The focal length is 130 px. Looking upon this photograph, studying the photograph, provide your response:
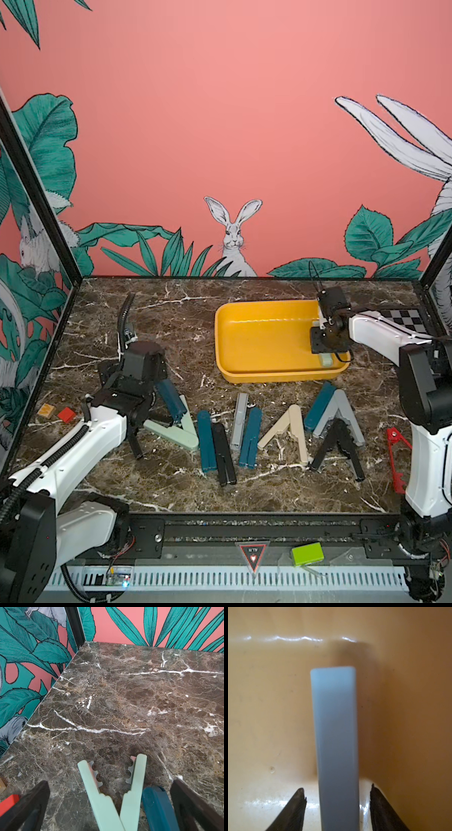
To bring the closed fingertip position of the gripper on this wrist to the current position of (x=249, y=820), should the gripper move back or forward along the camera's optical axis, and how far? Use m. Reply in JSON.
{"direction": "forward", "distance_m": 0.017}

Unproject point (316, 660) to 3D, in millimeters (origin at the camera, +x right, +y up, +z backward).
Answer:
(-20, 46, -105)

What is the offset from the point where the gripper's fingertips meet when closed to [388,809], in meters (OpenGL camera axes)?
(0.029, 0.006, 0.024)

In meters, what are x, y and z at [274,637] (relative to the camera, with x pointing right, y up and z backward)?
(-0.052, 0.060, -0.098)

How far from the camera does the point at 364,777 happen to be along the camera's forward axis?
0.352 feet

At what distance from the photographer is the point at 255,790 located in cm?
11.0

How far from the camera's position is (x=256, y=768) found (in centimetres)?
10.9

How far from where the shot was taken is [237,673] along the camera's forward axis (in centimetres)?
10.3

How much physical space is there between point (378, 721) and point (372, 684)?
0.094ft

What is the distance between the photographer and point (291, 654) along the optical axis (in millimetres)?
104

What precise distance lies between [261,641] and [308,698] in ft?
0.18

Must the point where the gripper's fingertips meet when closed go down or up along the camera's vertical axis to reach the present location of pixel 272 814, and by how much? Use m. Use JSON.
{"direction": "down", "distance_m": 0.028}

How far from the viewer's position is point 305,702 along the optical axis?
0.11 m

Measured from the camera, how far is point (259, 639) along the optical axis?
3.90 inches

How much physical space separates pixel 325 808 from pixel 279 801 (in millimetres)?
68

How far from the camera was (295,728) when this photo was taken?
0.11m

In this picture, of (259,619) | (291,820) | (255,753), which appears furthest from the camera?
(255,753)

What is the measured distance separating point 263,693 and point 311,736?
5.3 centimetres

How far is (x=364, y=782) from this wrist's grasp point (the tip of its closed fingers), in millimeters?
27

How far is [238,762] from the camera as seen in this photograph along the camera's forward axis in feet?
0.35

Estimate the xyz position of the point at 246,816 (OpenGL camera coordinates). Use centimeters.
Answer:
(-8.6, -8.4, -11.1)

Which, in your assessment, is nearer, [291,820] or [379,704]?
[291,820]

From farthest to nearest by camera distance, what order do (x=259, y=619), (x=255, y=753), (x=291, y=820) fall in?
1. (x=255, y=753)
2. (x=259, y=619)
3. (x=291, y=820)

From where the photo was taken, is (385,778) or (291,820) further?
(385,778)

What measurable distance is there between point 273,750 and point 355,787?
79 millimetres

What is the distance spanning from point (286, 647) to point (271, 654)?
14mm
